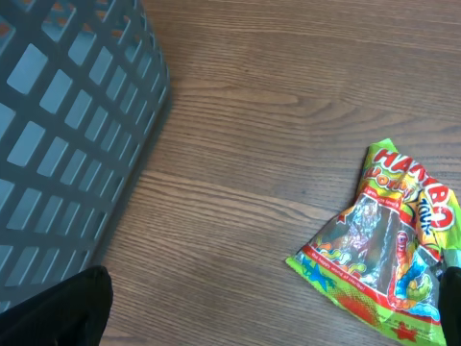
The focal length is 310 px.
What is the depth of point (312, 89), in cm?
36.3
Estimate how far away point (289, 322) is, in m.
0.290
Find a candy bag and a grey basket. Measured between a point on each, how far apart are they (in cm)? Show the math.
Candy bag: at (369, 260), depth ≈ 26.7 cm
Grey basket: at (65, 78), depth ≈ 19.7 cm
Gap in the image plane ≈ 25.4 cm
Depth gap = 26.7 - 19.7 = 7.0 cm
Total distance = sqrt(gap in the image plane^2 + depth gap^2) = sqrt(25.4^2 + 7.0^2) = 26.3 cm
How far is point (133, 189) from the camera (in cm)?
34.5
